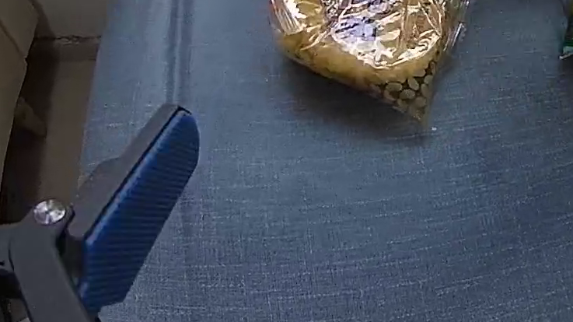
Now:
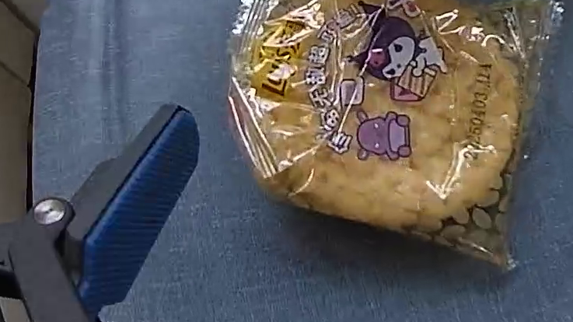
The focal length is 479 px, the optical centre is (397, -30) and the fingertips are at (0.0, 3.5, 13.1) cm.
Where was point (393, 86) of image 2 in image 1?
[369, 4]
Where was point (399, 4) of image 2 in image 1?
out of view
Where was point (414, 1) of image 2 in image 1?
out of view
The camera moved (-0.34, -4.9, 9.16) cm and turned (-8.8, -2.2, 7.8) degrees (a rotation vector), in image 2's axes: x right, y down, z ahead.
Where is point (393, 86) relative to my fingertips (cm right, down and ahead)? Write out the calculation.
Same point in image 1: (369, 4)
Lens distortion: small
Without the rotation = (369, 4) rotated by (8.8, 2.2, -7.8) degrees = (387, -67)
Shift in y = -67 - 86 = -153 px
Pixels from centre = -67 - (-30) = -37 px
Depth = (focal length * move down - pixels from centre * move ahead) / shift = (479 * (-4.9) - (-37) * 9.16) / (-153) = (-2347.1 - (-338.92)) / (-153) = -2008.18 / (-153) = 13.1 cm
Right of the camera = (x - centre x) * depth / focal length = (393 - 397) * 13.1 / 479 = -0.1 cm
Down from the camera = (y - centre y) * depth / focal length = (86 - (-30)) * 13.1 / 479 = 3.2 cm
Offset = (right, down, depth) - fingertips = (-0.1, 3.2, 13.1) - (0.0, 3.5, 13.1) = (-0.1, -0.3, 0.0) cm
Between the fingers? yes
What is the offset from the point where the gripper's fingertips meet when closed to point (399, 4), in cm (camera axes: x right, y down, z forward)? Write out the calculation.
Same point in image 1: out of view, so can't triangulate
Depth by eye ≈ 13.9 cm
Right of the camera = (x - centre x) * depth / focal length = (399 - 397) * 13.9 / 479 = 0.1 cm
Down from the camera = (y - centre y) * depth / focal length = (4 - (-30)) * 13.9 / 479 = 1.0 cm
Offset = (right, down, depth) - fingertips = (0.1, 1.0, 13.9) - (0.0, 3.5, 13.1) = (0.1, -2.5, 0.8) cm
Between the fingers? no
